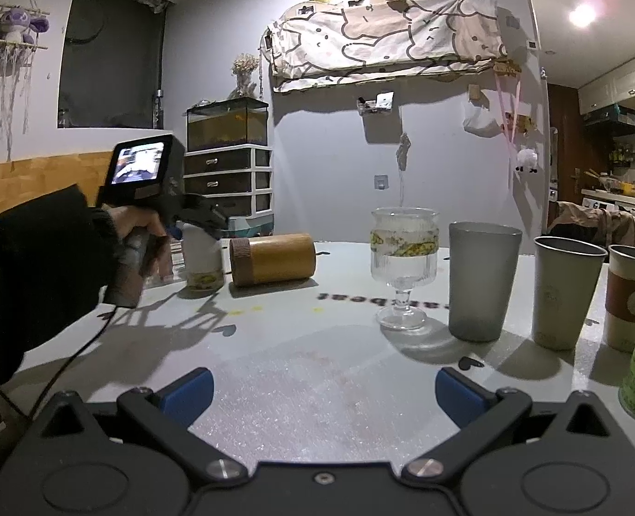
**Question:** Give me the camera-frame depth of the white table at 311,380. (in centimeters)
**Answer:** 26.6

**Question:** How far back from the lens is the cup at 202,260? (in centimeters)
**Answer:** 49.1

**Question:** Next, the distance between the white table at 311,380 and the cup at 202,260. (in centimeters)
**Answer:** 29.4

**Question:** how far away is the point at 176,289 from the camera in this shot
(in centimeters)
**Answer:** 49.8

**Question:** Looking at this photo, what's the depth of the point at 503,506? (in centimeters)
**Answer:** 3.9

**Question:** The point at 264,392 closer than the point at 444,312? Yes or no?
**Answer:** yes

